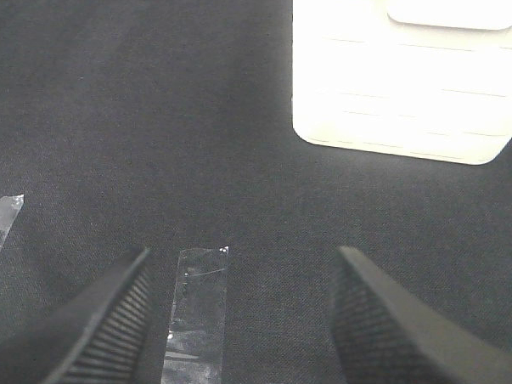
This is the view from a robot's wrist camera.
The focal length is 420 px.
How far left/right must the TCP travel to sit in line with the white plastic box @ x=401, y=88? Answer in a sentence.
Laterally, the white plastic box @ x=401, y=88 lies away from the gripper tips by 14.8 cm to the right.
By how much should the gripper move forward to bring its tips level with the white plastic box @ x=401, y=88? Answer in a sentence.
Depth-wise, along the approach, the white plastic box @ x=401, y=88 lies in front of the fingers by 27.3 cm.
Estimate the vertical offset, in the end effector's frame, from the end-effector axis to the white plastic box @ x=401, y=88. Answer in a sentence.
To line the gripper up with the white plastic box @ x=401, y=88 in its own frame, it must move 0.3 cm up.
